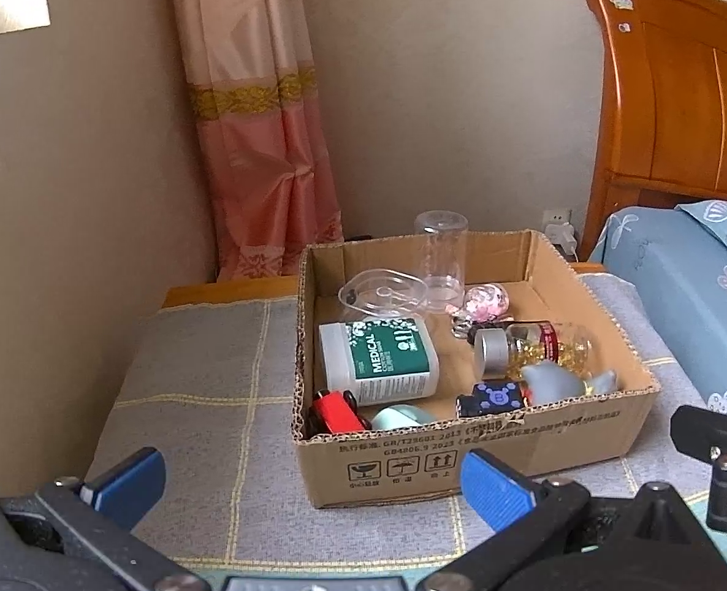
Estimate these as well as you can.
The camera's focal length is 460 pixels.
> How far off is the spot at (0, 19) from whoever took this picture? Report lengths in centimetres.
Estimated at 29.7cm.
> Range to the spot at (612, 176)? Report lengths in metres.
Close to 0.944m.
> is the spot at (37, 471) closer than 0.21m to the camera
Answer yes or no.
no
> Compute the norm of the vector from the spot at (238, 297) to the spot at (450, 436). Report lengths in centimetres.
Close to 32.7cm.
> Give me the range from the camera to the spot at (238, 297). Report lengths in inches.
I'd say 19.9in.
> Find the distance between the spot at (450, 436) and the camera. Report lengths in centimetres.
The depth is 25.4cm.
